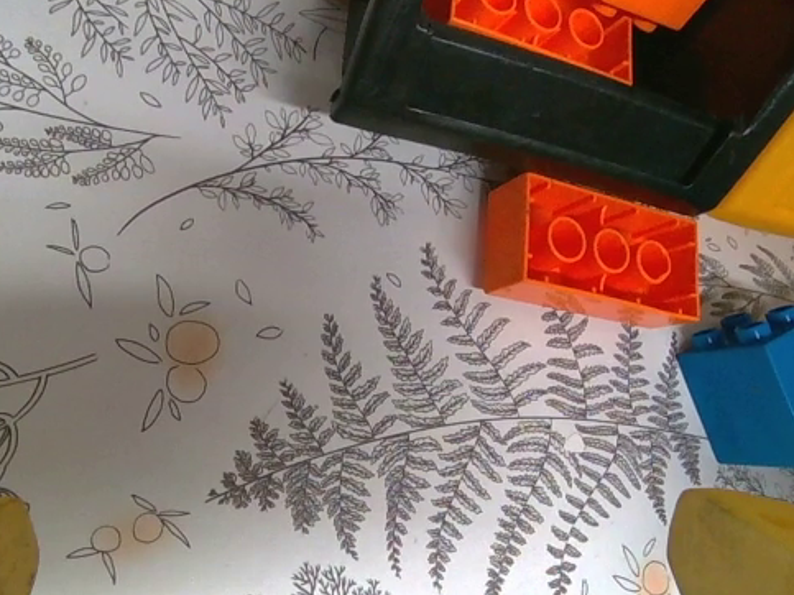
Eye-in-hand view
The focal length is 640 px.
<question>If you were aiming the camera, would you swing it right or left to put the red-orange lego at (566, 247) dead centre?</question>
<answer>right</answer>
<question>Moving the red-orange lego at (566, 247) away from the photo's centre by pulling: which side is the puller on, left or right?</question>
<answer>right</answer>
